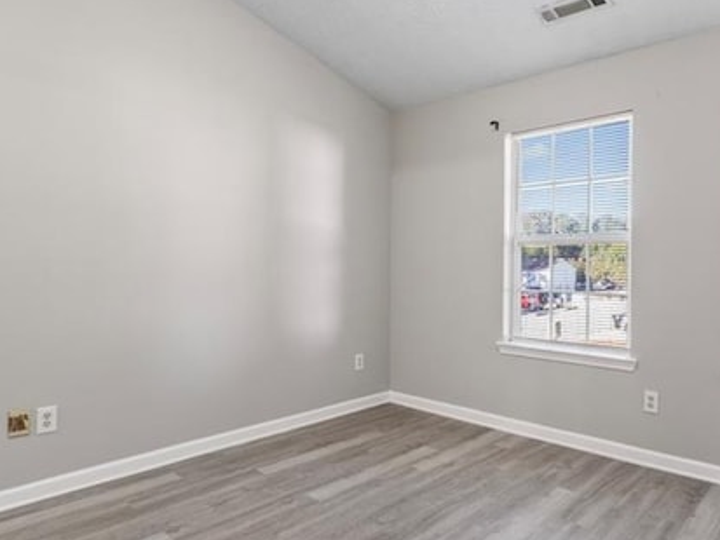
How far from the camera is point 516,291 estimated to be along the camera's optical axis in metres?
3.58

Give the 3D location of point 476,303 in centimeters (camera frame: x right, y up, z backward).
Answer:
(89, -26, -376)

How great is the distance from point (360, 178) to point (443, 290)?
44.6 inches

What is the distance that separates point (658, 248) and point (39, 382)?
133 inches

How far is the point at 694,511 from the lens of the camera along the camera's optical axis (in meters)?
2.22

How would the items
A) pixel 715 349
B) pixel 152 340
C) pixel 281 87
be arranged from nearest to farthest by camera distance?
pixel 715 349 → pixel 152 340 → pixel 281 87

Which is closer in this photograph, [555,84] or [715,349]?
[715,349]

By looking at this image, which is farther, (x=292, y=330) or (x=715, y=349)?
(x=292, y=330)

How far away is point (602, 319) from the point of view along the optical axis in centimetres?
309

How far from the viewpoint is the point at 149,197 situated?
309 centimetres

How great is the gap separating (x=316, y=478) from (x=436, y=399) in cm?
146

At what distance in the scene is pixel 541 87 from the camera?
337cm

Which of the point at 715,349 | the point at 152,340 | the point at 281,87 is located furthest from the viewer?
the point at 281,87

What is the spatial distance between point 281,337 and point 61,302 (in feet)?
4.33

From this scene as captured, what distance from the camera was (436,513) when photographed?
2.38 meters

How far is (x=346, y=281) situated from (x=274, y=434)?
4.08ft

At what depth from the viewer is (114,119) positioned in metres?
2.97

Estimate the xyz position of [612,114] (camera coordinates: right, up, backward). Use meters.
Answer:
(1.58, 0.98, -3.00)

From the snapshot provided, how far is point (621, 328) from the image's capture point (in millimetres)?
2990

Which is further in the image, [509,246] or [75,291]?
[509,246]

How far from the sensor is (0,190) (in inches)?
104

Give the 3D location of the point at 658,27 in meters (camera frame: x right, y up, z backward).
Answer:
(1.67, 1.36, -2.65)

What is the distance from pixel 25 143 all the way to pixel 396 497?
2.50m
